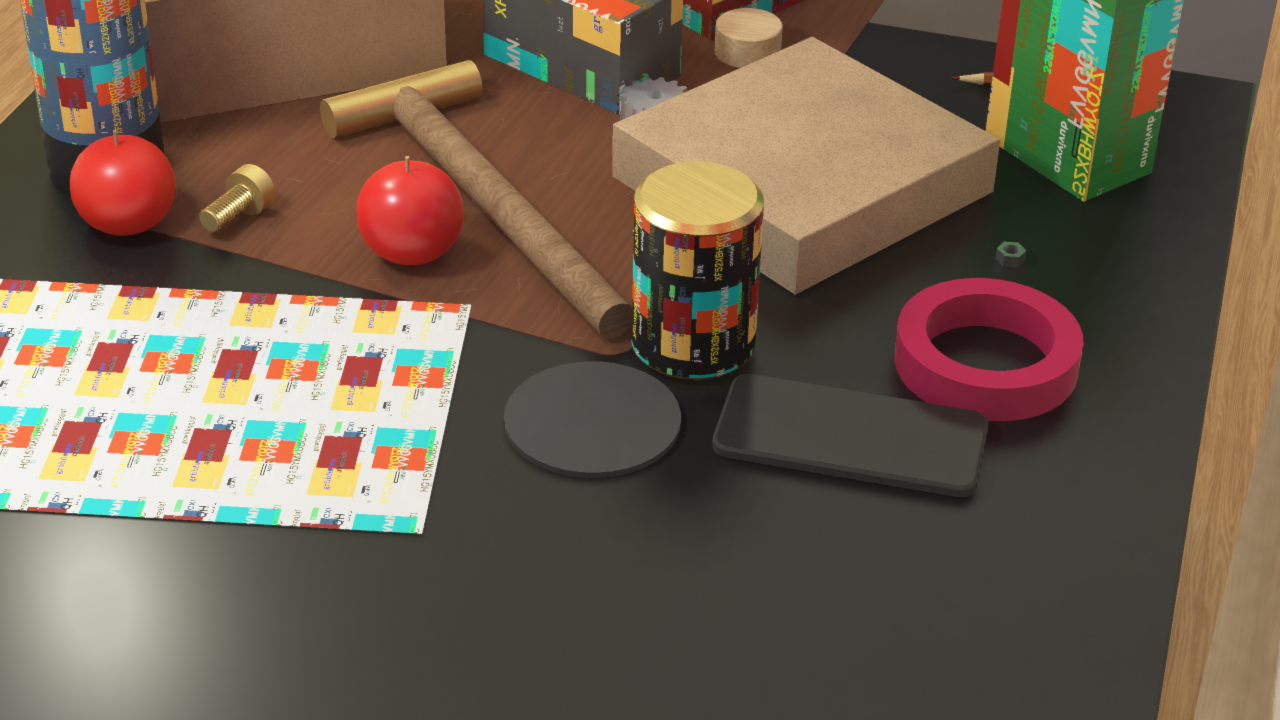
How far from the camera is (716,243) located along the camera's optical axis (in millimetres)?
1272

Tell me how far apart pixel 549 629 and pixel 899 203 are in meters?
0.412

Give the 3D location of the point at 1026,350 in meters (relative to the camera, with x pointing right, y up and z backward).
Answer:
(0.232, 0.006, -1.366)

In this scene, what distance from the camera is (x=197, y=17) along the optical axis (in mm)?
1514

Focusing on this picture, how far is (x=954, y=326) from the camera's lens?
138.1 cm

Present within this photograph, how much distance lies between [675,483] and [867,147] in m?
0.314

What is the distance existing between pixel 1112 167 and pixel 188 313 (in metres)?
0.604

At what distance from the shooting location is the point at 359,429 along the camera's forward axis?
1293 mm

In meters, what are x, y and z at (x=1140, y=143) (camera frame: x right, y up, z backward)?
(0.330, 0.143, -1.499)

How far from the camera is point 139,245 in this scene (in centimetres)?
143.7

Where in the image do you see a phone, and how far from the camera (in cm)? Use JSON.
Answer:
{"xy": [852, 435], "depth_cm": 128.6}

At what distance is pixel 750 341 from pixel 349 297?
25.2 centimetres

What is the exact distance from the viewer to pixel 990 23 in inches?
77.57

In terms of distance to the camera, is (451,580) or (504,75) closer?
(451,580)

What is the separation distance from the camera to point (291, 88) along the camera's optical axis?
157.1cm

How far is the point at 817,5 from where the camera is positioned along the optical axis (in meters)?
1.700

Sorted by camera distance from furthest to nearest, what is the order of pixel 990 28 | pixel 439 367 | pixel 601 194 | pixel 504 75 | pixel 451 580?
pixel 990 28 → pixel 504 75 → pixel 601 194 → pixel 439 367 → pixel 451 580

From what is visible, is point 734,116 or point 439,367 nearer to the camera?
point 439,367

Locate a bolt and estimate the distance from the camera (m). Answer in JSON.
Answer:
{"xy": [240, 197], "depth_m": 1.444}
